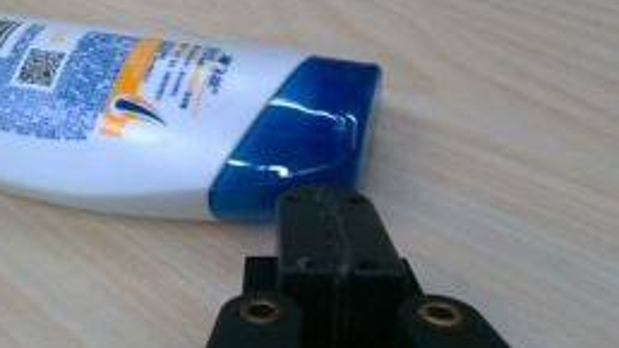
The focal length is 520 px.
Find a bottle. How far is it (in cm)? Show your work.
Pixel: (73, 104)
Opposite edges: (95, 211), (117, 30)
Apparent size = sqrt((117 - 95)^2 + (211 - 30)^2) = 182 px
Physical size: about 5.5 cm
Depth = focal length * physical size / apparent size = 520 * 5.5 / 182 = 15.7 cm
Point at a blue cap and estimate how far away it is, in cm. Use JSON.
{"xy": [301, 140], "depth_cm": 13.5}
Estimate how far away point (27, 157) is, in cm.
15.0
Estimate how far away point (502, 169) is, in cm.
16.1
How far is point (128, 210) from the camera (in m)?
0.150
